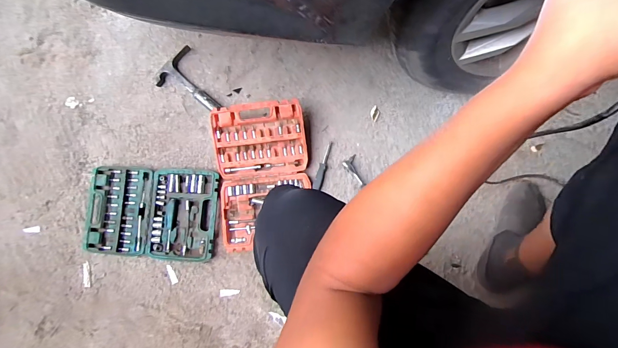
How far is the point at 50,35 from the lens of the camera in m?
1.06

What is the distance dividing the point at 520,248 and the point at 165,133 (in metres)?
0.97

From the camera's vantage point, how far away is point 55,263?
949 millimetres

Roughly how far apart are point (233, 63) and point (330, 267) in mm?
825

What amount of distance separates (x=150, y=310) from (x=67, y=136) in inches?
24.43

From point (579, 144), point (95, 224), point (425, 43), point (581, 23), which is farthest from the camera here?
point (95, 224)

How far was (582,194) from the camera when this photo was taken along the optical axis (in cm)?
46.1

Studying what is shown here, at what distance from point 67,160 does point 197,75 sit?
0.51 meters

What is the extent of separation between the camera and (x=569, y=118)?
82.4 cm

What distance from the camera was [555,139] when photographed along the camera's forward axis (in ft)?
2.65

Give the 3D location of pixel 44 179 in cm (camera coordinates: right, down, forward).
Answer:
(-83.0, 1.6, 99.2)

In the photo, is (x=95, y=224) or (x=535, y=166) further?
(x=95, y=224)

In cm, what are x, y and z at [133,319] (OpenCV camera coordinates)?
(-50.0, 41.2, 89.1)

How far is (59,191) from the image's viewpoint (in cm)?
102.5

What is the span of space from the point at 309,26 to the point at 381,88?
0.46 meters

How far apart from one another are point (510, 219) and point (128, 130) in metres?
1.10

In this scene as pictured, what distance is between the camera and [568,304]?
0.41m

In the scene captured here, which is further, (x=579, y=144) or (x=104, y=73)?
(x=104, y=73)

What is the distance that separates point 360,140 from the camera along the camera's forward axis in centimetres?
88.9

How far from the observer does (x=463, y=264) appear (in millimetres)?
822

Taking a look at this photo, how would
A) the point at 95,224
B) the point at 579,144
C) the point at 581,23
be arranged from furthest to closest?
the point at 95,224 → the point at 579,144 → the point at 581,23

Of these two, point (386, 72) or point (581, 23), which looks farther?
point (386, 72)

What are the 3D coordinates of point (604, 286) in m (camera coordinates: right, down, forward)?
(0.366, 0.139, 0.392)
